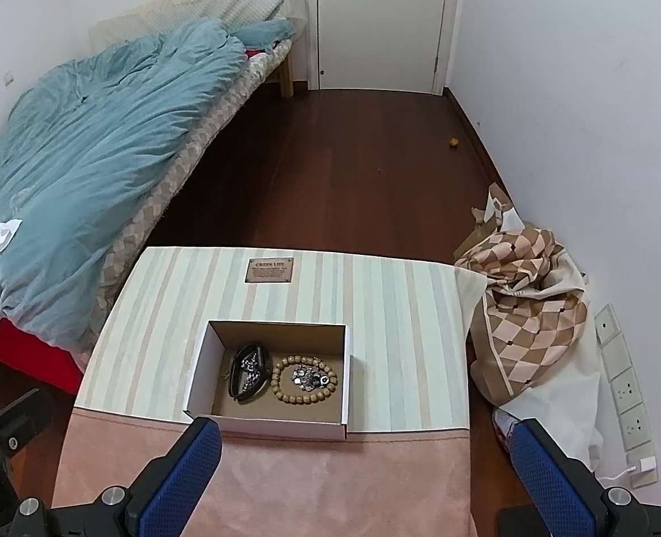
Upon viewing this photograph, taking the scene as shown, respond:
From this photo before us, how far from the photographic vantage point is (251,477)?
1.130ft

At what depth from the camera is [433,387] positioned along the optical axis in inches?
16.13

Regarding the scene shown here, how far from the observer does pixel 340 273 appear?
53.9cm

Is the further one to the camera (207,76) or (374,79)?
(374,79)

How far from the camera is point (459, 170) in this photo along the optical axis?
1.52 m

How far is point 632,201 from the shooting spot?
55.2 cm

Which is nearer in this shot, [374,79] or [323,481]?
[323,481]

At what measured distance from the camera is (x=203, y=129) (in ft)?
3.13

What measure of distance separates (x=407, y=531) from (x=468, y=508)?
77 millimetres

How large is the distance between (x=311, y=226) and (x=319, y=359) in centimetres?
87.8

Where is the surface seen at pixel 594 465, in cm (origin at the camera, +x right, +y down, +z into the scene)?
(61.5, 44.1, 54.3)

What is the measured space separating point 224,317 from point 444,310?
322 mm

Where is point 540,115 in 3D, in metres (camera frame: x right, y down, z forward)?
(0.692, -0.560, 0.962)

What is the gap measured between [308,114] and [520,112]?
1234 millimetres

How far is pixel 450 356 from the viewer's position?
0.44m

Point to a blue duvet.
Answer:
(84, 152)

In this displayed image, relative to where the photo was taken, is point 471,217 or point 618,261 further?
point 471,217

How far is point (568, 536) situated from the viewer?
2.03 inches
